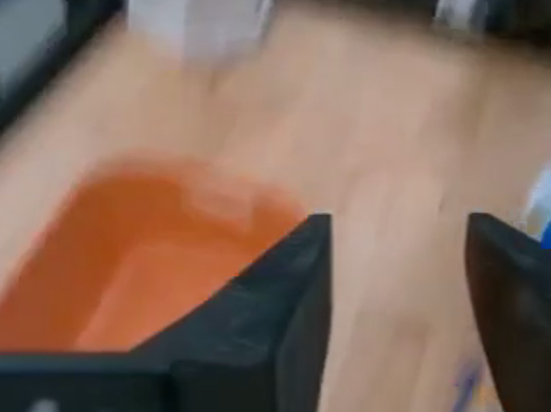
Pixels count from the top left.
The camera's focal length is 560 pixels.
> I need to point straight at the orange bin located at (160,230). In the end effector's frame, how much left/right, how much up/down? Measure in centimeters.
left by 13.7; down by 11.7
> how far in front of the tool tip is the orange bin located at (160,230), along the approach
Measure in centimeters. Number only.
22.6
